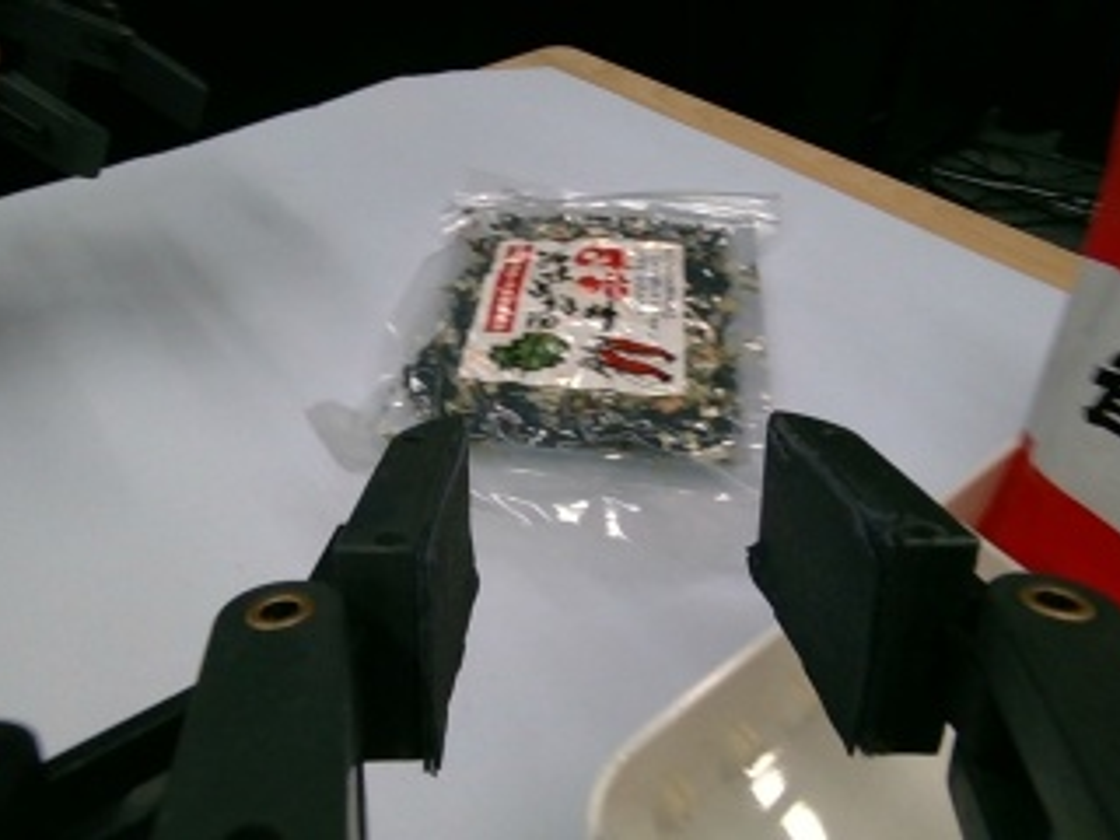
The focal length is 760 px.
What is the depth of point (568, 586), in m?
0.28
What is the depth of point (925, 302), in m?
0.39
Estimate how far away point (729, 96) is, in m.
1.61
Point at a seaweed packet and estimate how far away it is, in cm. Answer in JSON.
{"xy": [582, 341], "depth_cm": 35.1}
